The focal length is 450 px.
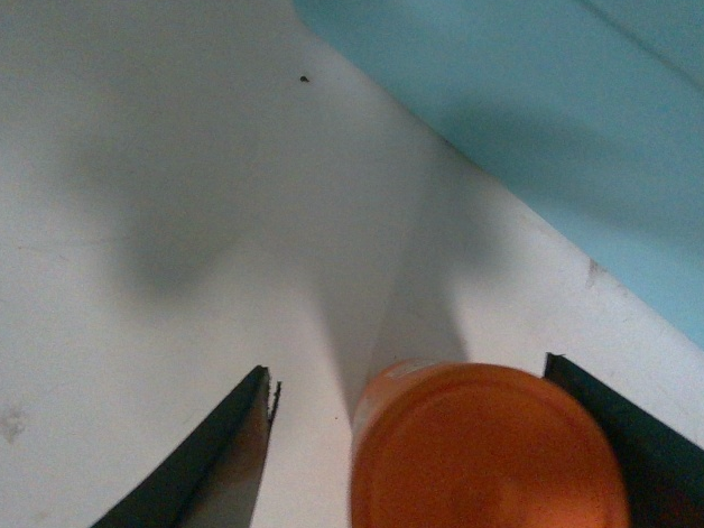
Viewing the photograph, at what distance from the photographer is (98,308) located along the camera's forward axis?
148mm

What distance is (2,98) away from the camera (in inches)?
6.32

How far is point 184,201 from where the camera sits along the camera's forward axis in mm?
155

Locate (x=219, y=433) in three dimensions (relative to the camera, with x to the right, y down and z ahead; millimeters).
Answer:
(-23, 29, 76)

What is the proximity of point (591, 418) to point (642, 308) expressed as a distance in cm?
10.3

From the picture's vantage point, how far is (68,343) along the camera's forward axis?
0.15 m

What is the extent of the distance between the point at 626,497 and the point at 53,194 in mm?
181

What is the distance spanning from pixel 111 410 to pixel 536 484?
0.428 feet

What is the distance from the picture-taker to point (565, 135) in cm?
11.6

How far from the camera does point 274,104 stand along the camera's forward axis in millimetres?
163

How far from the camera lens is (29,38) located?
0.17 metres

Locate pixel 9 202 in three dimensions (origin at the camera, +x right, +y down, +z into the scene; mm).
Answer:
(-118, -21, 153)

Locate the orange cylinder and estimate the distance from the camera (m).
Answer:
(487, 456), 0.073 m

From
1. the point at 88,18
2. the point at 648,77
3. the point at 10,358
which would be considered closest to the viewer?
the point at 648,77

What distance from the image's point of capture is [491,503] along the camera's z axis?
0.234 feet

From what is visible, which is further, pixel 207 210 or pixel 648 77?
pixel 207 210
